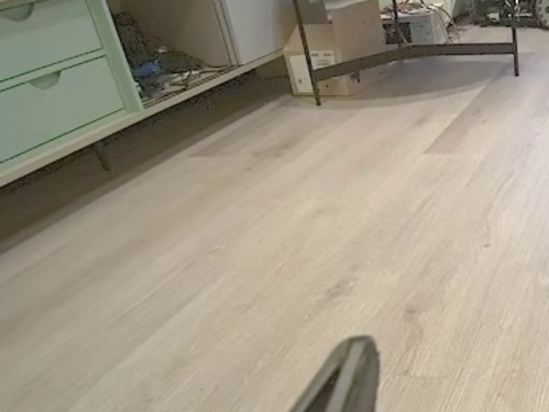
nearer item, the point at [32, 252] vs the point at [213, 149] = point at [32, 252]
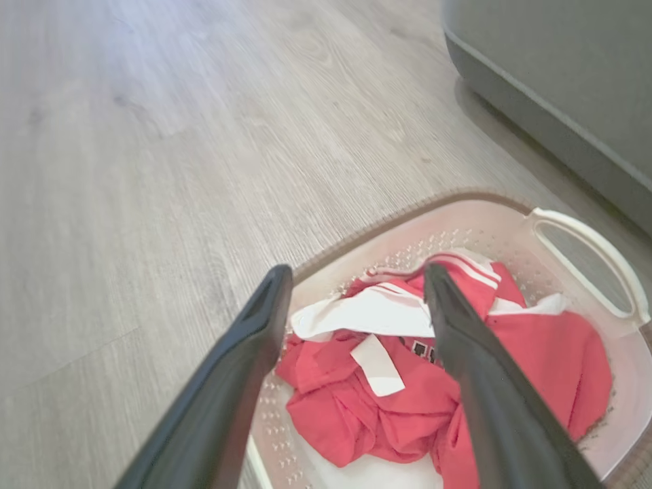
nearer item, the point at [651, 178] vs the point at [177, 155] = point at [651, 178]
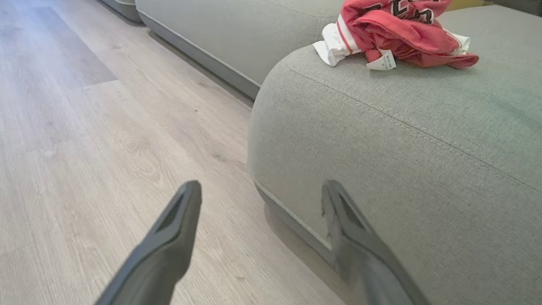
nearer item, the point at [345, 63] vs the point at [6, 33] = point at [345, 63]
